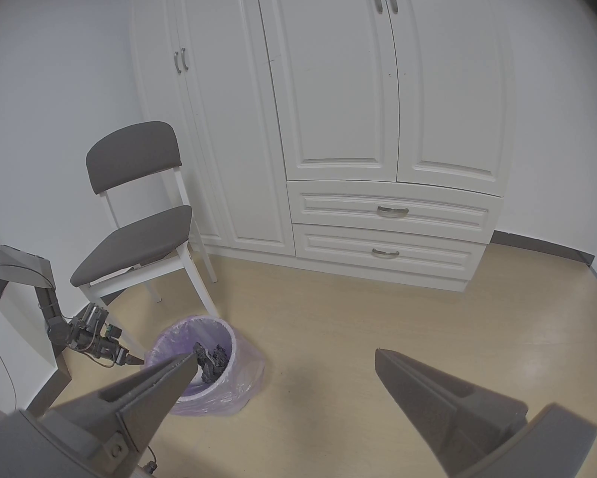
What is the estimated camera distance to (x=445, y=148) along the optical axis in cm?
50.3

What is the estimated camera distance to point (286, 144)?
67.9cm

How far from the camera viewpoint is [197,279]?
19.92 inches

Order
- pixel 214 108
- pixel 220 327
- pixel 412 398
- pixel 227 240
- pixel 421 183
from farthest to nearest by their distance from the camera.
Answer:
pixel 227 240, pixel 214 108, pixel 421 183, pixel 220 327, pixel 412 398

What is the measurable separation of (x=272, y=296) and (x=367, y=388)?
0.524 m

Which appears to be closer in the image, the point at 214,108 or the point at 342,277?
the point at 214,108

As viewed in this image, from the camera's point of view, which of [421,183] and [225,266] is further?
[225,266]

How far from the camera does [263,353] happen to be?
0.590 metres

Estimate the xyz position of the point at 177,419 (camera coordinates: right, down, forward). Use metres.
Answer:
(-0.362, 0.541, 0.365)

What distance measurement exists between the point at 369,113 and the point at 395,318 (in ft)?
2.342

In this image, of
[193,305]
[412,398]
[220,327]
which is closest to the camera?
[412,398]

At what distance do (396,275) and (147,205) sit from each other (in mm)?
1518

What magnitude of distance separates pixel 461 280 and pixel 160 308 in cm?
140.6

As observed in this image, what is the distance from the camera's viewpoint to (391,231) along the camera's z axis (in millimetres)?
698

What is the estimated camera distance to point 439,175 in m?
0.550

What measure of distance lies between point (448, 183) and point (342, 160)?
36.4 centimetres

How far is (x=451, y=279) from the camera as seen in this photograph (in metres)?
0.699

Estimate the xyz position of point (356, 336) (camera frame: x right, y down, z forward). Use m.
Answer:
(0.210, 0.337, 0.616)

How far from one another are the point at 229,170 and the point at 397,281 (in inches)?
35.31

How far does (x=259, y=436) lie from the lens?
0.351 metres

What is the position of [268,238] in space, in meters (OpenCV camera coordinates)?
(-0.145, -0.004, 0.943)

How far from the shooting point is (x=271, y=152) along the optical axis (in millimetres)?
712

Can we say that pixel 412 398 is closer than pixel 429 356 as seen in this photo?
Yes
